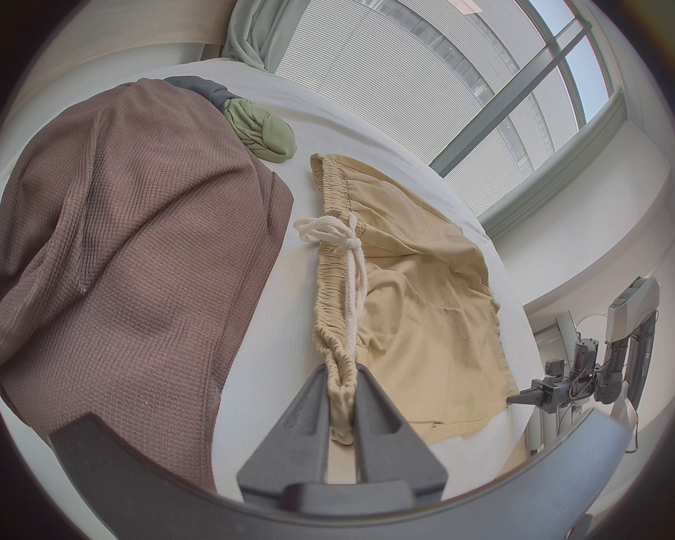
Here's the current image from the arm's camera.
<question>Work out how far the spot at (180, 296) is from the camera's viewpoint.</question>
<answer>84 mm</answer>
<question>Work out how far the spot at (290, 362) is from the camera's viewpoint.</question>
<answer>115 mm</answer>
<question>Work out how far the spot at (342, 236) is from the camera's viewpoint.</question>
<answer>132 mm</answer>
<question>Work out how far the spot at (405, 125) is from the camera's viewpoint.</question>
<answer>990 mm</answer>
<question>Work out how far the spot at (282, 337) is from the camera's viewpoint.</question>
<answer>123 mm</answer>
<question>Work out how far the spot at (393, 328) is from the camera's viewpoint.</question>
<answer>146 mm</answer>
